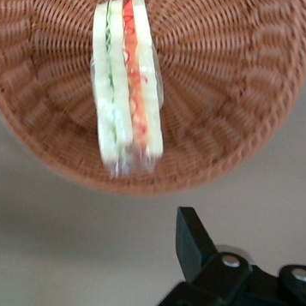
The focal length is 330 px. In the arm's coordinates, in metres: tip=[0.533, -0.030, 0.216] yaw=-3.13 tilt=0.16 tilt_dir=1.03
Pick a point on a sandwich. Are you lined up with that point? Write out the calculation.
Sandwich: pixel (125, 86)
Spot straight below the gripper: (99, 137)
Error right in the image ≈ 0.019 m
Error up in the image ≈ 0.035 m
Image right, in the arm's axes = (cos(yaw), sin(yaw)) = (cos(-3.13), sin(-3.13)) = (-1.000, -0.012)
Image up, in the arm's axes = (-sin(yaw), cos(yaw)) = (0.012, -1.000)
Move = error right × image right + error up × image up = 0.019 × (-1.000, -0.012) + 0.035 × (0.012, -1.000) = (-0.019, -0.035) m
Goal = tip + move = (0.533, -0.030) + (-0.019, -0.035) = (0.514, -0.065) m
Distance to move = √((-0.019)² + (-0.035)²) = 0.040 m
Lined up (within 0.02 m)? 0.040 ≥ 0.02, so no
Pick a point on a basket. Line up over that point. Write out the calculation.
Basket: pixel (232, 23)
Spot straight below the gripper: (99, 137)
Error right in the image ≈ 0.120 m
Error up in the image ≈ 0.078 m
Image right, in the arm's axes = (cos(yaw), sin(yaw)) = (cos(-3.13), sin(-3.13)) = (-1.000, -0.012)
Image up, in the arm's axes = (-sin(yaw), cos(yaw)) = (0.012, -1.000)
Move = error right × image right + error up × image up = 0.120 × (-1.000, -0.012) + 0.078 × (0.012, -1.000) = (-0.119, -0.079) m
Goal = tip + move = (0.533, -0.030) + (-0.119, -0.079) = (0.414, -0.109) m
Distance to move = √((-0.119)² + (-0.079)²) = 0.143 m
Already lined up (within 0.02 m)? 0.143 ≥ 0.02, so no
